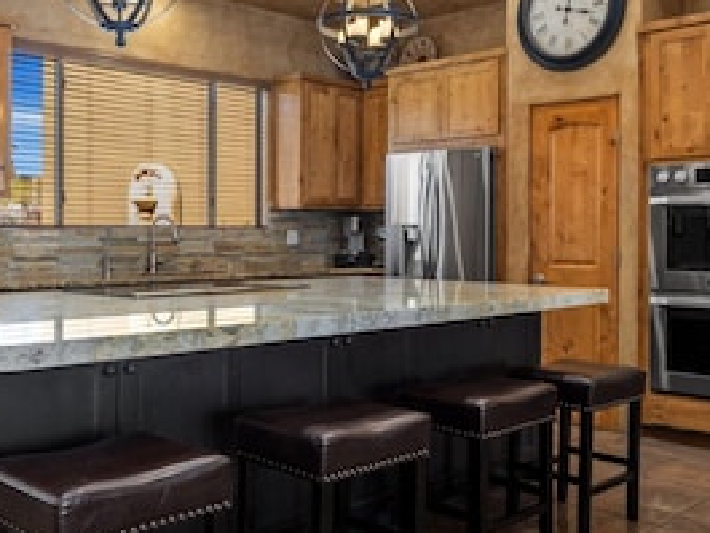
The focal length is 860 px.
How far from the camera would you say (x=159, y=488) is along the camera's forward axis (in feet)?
6.49

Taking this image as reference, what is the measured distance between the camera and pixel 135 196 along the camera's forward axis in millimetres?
5943

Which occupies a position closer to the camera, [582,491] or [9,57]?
[582,491]

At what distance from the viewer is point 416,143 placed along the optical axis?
6.42 metres

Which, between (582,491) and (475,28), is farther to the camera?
(475,28)

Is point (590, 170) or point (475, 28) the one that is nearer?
point (590, 170)

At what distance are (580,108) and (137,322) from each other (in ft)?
12.9

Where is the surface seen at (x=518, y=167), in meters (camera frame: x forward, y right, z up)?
(5.76, 1.10, 0.68)

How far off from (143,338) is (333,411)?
78 cm

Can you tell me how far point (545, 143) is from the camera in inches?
222

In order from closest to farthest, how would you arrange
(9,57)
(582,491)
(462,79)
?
(582,491) < (9,57) < (462,79)

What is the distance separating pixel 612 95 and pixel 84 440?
400 centimetres

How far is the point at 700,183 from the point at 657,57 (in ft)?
2.65

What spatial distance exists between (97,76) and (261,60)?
1.41 meters

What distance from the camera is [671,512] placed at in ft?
12.3

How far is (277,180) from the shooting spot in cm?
676

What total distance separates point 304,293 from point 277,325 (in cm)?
106

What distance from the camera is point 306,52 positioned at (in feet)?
22.9

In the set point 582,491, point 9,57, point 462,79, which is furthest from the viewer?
point 462,79

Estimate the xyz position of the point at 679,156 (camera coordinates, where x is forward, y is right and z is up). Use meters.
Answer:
(4.96, 1.88, 0.65)

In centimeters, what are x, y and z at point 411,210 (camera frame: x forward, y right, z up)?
(614, 40, 41)

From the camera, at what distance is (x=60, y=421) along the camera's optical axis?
238cm

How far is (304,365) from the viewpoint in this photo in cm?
300
